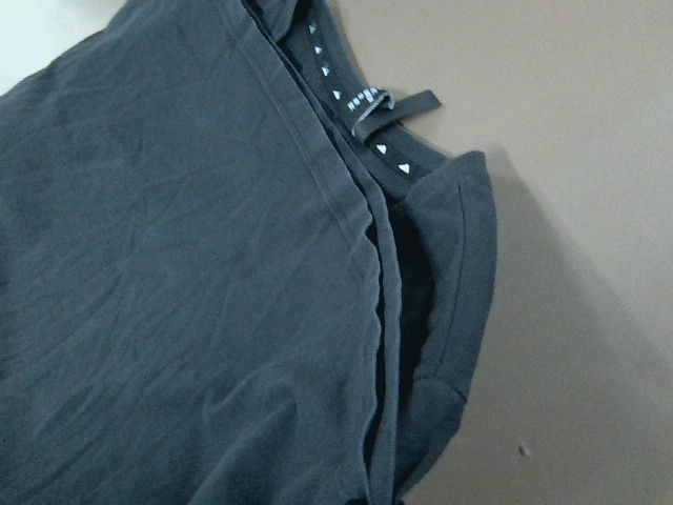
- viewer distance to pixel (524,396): 0.244 metres
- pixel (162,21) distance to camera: 0.405 metres
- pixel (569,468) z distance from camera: 0.229 metres
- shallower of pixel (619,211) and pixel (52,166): Pixel (619,211)
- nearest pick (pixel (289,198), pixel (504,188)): Pixel (504,188)
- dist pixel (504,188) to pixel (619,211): 0.058 metres
